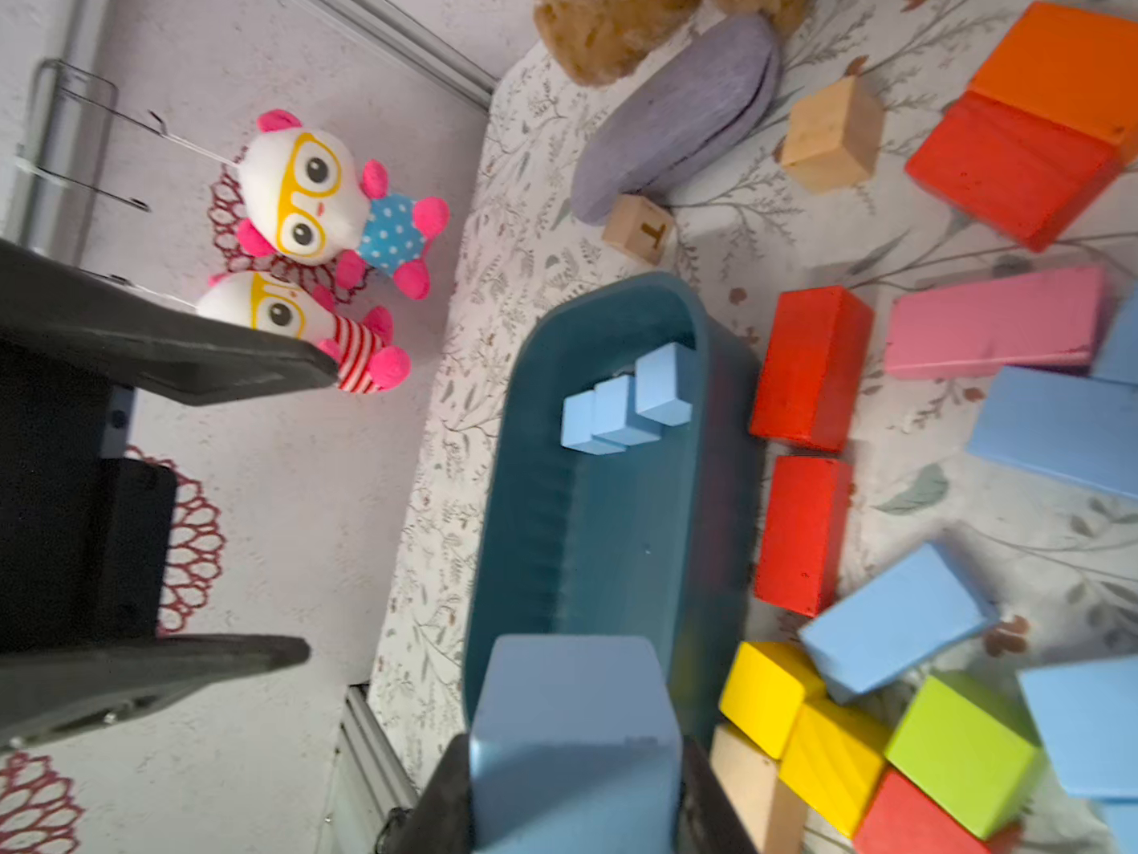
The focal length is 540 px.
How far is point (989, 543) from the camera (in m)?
0.19
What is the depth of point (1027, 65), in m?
0.19
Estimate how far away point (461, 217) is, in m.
0.71
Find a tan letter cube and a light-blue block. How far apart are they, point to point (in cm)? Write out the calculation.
Tan letter cube: at (636, 229), depth ≈ 33.5 cm
Light-blue block: at (571, 782), depth ≈ 7.3 cm
Difference across the image ≈ 18.0 cm
Depth difference = 33.5 − 7.3 = 26.2 cm
Distance = √(difference across the image² + depth difference²) = √(18.0² + 26.2²) = 31.8 cm
